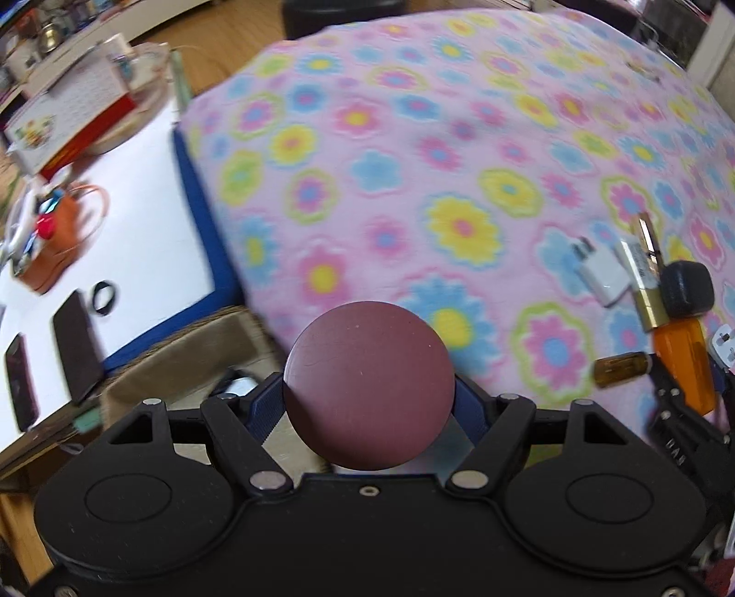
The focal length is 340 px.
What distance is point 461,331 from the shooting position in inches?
8.95

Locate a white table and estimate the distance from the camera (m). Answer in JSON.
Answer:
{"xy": [137, 206], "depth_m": 0.415}

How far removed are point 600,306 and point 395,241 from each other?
17.1 cm

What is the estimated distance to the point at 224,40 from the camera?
1.22 metres

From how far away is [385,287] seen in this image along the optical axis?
24.3cm

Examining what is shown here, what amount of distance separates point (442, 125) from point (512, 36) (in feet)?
1.14

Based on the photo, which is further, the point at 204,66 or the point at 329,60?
the point at 204,66

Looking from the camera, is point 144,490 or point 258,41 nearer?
point 144,490

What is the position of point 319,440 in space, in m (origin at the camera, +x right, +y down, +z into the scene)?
(-0.019, 0.054, 0.122)

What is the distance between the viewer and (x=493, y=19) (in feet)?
1.41

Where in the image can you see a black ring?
(104, 298)

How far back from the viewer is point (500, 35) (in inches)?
16.11

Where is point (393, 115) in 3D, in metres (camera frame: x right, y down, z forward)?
(0.022, -0.180, 0.300)

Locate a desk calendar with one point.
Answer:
(69, 115)

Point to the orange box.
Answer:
(684, 363)

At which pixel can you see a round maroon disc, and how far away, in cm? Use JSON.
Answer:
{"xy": [366, 384], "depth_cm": 12.7}

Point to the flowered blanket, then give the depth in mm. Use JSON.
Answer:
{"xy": [414, 161], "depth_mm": 279}

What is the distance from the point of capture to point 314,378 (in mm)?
128

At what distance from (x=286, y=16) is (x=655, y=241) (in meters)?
1.02

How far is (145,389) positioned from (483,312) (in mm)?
367

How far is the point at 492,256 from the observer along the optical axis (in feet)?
0.80

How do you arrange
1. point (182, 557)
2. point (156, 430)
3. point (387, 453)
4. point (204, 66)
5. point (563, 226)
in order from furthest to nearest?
point (204, 66) → point (563, 226) → point (387, 453) → point (156, 430) → point (182, 557)

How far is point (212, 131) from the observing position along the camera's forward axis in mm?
361
